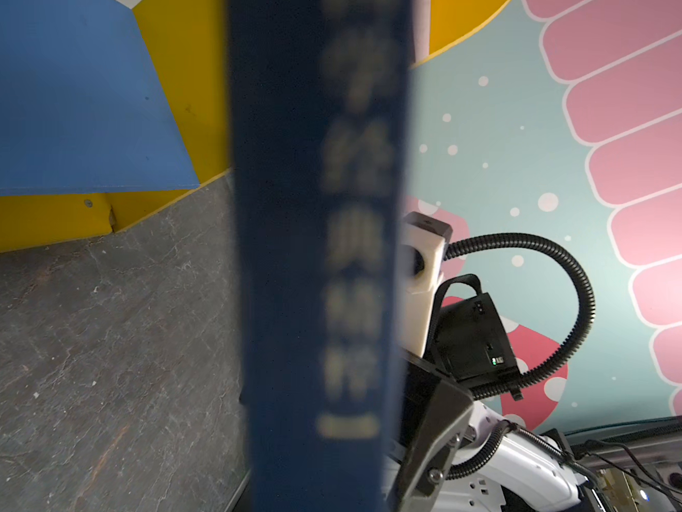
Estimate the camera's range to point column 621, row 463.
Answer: 680 millimetres
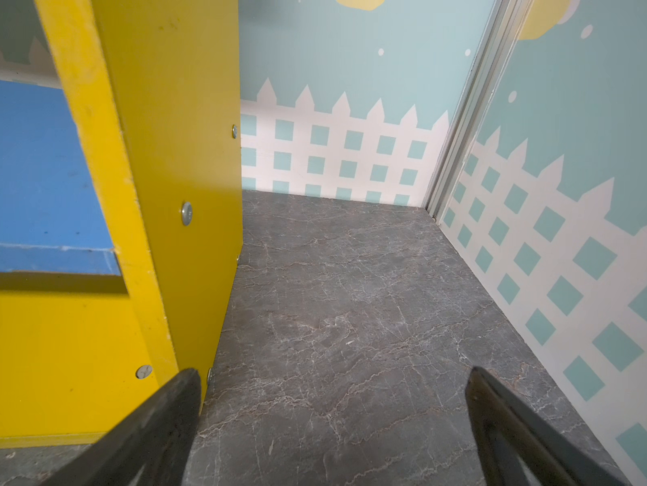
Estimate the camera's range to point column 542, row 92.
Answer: 326 millimetres
